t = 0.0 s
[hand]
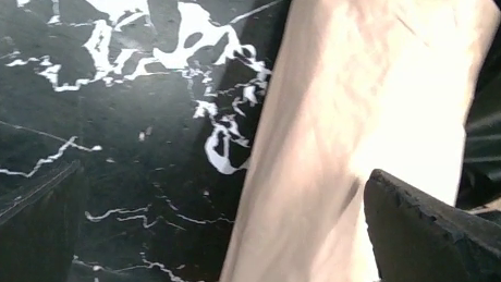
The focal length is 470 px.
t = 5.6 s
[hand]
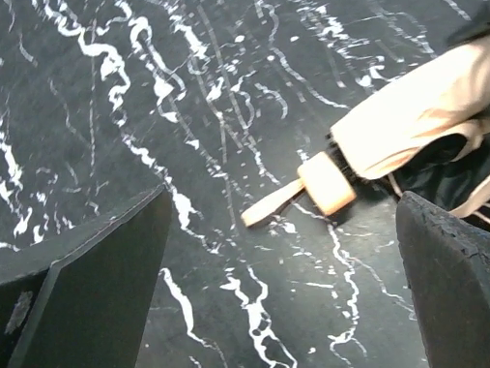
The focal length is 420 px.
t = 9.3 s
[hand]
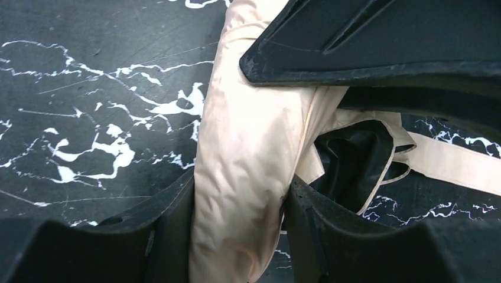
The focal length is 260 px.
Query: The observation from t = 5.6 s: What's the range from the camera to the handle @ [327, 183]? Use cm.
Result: about 29.3 centimetres
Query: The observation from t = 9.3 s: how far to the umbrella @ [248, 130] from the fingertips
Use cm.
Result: about 5.1 centimetres
